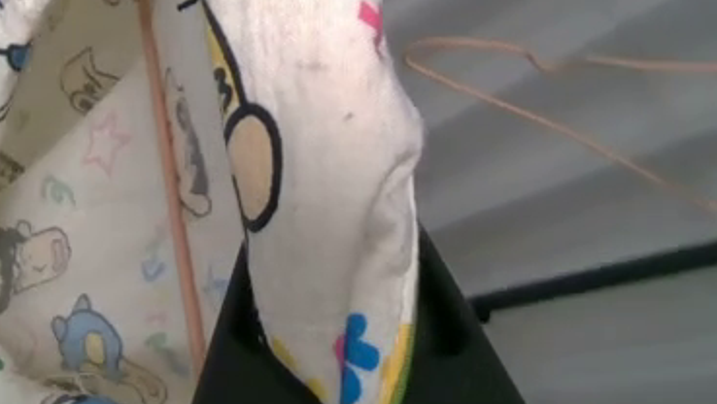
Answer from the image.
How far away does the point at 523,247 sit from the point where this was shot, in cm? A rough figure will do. 126 centimetres
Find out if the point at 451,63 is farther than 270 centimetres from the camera No
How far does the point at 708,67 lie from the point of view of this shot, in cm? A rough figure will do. 100 centimetres
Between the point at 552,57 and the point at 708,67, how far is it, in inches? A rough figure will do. 9 inches
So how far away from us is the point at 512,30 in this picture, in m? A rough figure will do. 1.18 metres
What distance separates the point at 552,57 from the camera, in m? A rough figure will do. 1.14 metres
